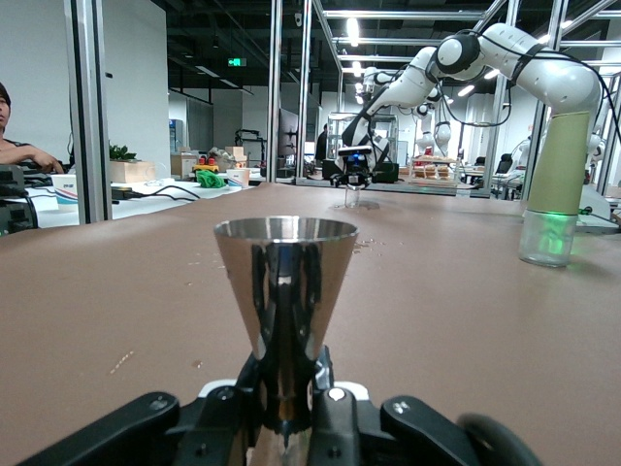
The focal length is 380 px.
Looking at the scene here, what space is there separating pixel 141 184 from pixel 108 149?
1034 mm

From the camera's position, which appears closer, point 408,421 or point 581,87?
point 408,421

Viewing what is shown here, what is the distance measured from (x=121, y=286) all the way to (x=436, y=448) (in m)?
0.401

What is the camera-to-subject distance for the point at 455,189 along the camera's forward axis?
2281 millimetres

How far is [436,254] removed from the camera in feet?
2.075

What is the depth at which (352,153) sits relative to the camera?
1.235 m

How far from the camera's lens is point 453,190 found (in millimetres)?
2280

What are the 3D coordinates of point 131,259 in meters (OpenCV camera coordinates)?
(-0.247, 0.031, 0.508)

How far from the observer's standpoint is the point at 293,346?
0.380 feet

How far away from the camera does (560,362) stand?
0.300 m

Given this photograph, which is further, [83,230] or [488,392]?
[83,230]

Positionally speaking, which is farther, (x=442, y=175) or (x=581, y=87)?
(x=442, y=175)

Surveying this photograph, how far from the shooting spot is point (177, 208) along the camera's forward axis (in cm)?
97.6

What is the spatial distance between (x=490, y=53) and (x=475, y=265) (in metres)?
0.755

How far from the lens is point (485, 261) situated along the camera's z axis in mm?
605

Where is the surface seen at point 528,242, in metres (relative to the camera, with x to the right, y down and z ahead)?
(0.355, 0.009, 0.617)

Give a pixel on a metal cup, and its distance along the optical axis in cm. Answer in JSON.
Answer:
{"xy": [283, 292], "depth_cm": 10.6}

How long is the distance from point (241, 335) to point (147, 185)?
1.445 m
